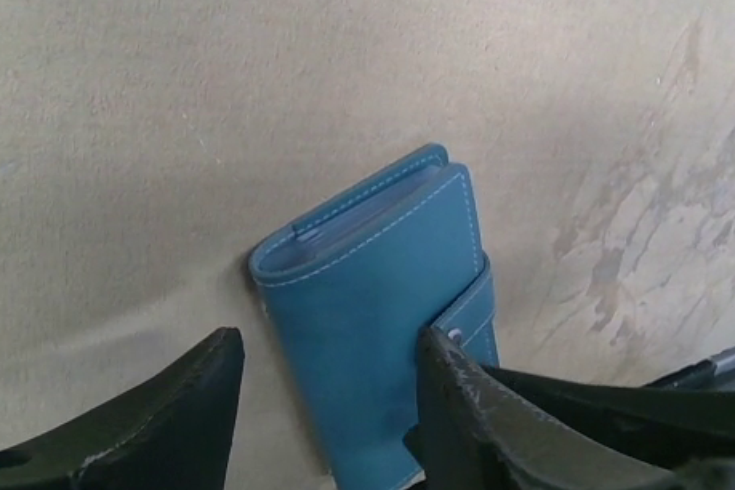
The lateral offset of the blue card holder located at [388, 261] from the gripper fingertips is 16 mm to the right.
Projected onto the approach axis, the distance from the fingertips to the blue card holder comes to 31 mm.
